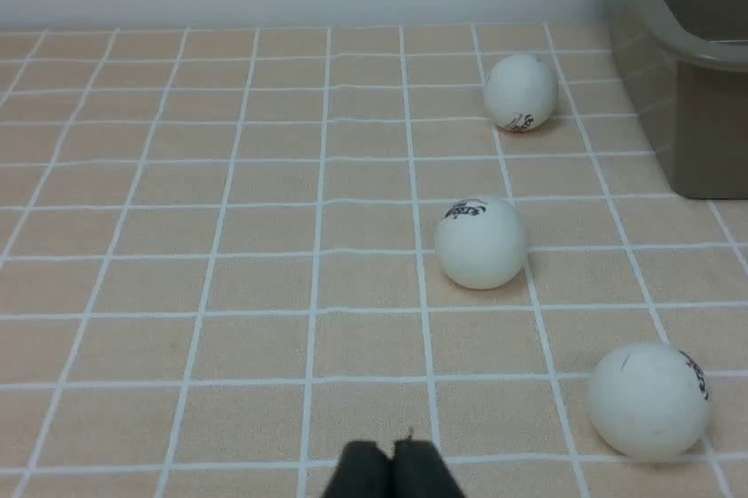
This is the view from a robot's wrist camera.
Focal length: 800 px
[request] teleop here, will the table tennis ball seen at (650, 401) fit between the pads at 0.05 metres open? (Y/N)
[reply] Y
